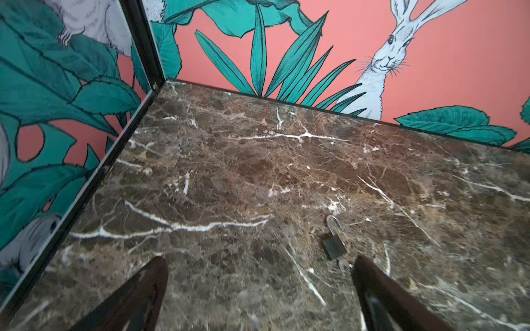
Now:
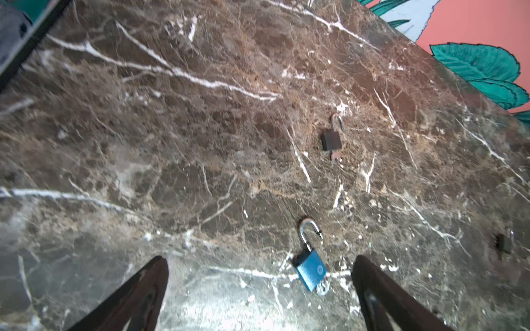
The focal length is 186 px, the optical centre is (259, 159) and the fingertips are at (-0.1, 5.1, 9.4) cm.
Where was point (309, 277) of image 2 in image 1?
out of view
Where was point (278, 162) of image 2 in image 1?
[285, 291]
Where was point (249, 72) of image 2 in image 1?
[239, 203]
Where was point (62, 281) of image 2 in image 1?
out of view
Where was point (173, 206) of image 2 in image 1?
out of view
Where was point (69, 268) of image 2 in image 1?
out of view
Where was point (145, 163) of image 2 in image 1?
out of view
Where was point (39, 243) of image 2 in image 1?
out of view
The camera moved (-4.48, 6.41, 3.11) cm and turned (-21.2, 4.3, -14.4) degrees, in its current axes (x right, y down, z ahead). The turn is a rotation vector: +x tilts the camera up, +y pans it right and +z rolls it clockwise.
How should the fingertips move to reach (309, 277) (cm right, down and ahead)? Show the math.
Match in image 1: out of view, so can't triangulate
Depth ≈ 24.5 cm
Right of the camera ≈ 6.6 cm
Down from the camera ≈ 14.5 cm
Offset = (right, down, depth) - fingertips = (6.6, 14.5, 24.5) - (-0.1, 5.1, 9.4) = (6.7, 9.4, 15.1) cm
Between the fingers? no
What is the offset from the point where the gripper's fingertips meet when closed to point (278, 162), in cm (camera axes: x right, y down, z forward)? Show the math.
Match in image 1: (285, 291)
Lens distortion: small, but non-square pixels can throw off triangulation
Depth ≈ 27.5 cm
Right of the camera = (x - centre x) * depth / focal length = (278 - 259) * 27.5 / 186 = 2.8 cm
Down from the camera = (y - centre y) * depth / focal length = (162 - 159) * 27.5 / 186 = 0.4 cm
Offset = (right, down, depth) - fingertips = (2.8, 0.4, 27.5) - (-0.1, 5.1, 9.4) = (2.9, -4.7, 18.1) cm
Between the fingers? no
